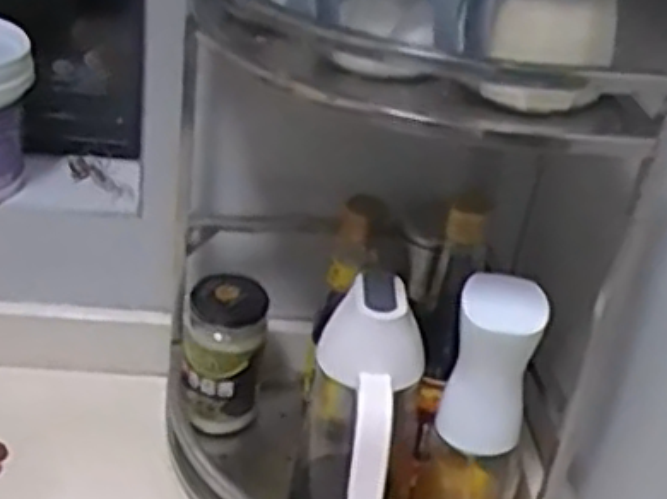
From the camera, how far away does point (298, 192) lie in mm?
767

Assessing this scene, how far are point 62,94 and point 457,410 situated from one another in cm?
49.8

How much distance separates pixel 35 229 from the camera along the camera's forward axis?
2.673 feet

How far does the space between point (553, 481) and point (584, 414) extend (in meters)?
0.050

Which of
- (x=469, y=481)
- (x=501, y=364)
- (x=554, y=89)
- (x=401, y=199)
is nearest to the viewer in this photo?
(x=554, y=89)

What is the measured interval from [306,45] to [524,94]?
12.8 cm

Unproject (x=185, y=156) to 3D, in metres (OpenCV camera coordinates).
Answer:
(-0.112, -0.071, 0.770)

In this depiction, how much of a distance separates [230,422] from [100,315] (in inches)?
5.74

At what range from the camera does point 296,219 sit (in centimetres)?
78.8

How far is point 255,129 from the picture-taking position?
743 millimetres

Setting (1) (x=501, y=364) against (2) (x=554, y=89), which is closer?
(2) (x=554, y=89)

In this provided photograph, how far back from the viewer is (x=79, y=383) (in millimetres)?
858

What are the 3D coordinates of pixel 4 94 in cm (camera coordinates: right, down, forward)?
(-24.2, -11.4, 74.1)

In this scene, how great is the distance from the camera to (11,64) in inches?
29.33

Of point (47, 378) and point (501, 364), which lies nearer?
point (501, 364)

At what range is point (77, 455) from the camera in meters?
0.874

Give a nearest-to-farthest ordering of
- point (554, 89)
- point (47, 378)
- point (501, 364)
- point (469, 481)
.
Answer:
point (554, 89), point (501, 364), point (469, 481), point (47, 378)

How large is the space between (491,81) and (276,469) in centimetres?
37.7

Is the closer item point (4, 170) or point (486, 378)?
point (486, 378)

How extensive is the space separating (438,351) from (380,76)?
0.668 feet

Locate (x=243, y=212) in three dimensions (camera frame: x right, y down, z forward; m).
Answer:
(-0.069, -0.028, 0.778)

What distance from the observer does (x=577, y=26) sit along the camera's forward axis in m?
0.529

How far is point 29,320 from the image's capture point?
828 mm
